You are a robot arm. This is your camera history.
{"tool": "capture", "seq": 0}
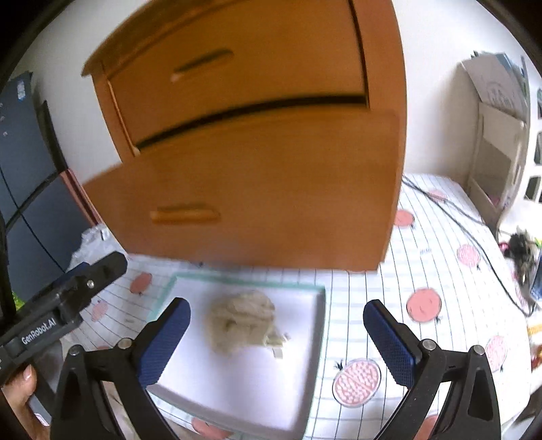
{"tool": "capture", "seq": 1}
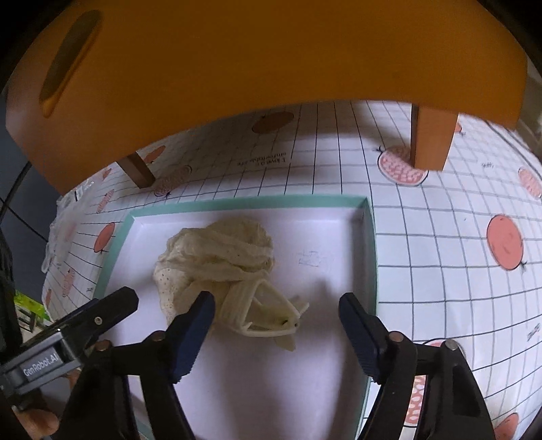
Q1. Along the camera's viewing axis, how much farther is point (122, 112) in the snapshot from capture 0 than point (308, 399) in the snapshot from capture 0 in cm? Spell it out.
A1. Three centimetres.

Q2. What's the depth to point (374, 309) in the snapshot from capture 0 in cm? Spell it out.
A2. Nine centimetres.

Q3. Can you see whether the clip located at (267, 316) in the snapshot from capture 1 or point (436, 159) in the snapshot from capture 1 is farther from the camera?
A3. Point (436, 159) in the snapshot from capture 1.

